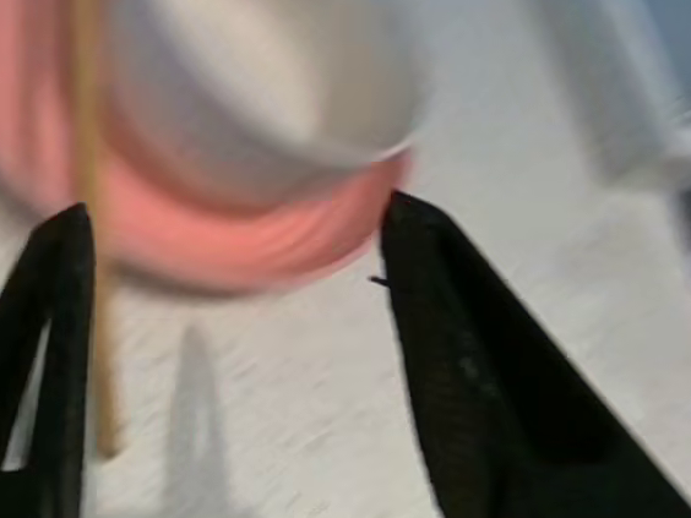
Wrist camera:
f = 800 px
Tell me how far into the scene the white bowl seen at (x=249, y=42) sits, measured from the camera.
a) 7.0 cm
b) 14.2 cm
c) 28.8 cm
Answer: c) 28.8 cm
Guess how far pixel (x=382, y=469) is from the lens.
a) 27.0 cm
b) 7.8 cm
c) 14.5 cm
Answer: a) 27.0 cm
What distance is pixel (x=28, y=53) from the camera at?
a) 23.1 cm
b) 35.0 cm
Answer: a) 23.1 cm
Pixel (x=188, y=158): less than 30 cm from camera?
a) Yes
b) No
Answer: a) Yes
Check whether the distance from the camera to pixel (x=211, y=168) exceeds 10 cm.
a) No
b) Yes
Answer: b) Yes
